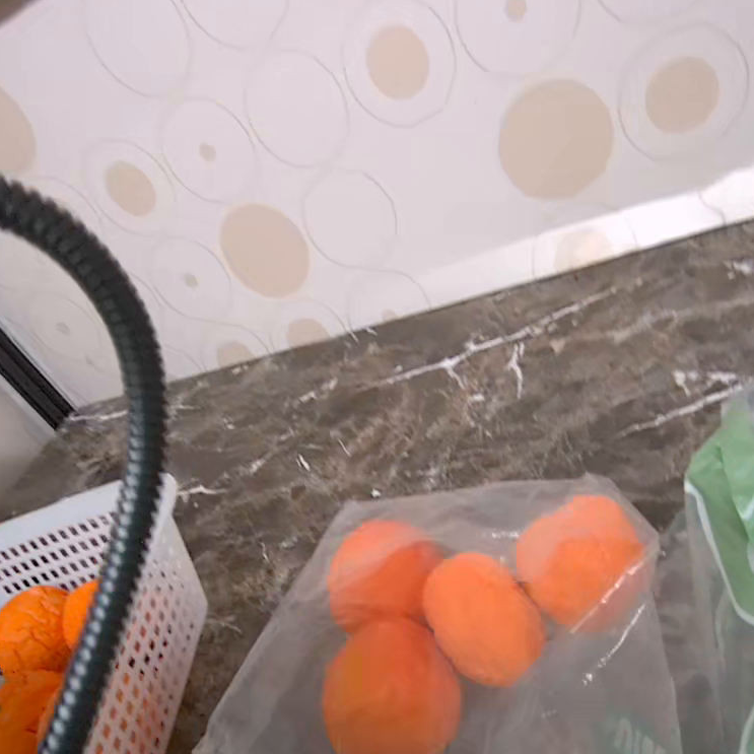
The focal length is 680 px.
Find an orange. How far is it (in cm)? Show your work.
Location: (394, 704)
Endpoints: (323, 694), (461, 694)
Span in the image = 461 - 323 = 138 px
Physical span ≈ 7.6 cm
Depth = focal length · physical span / span in the image = 680 · 7.6 / 138 = 37.4 cm
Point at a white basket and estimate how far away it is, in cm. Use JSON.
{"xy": [42, 548], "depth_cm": 54.7}
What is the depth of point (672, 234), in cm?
65.5
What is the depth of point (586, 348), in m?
0.564
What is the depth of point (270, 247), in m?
0.768
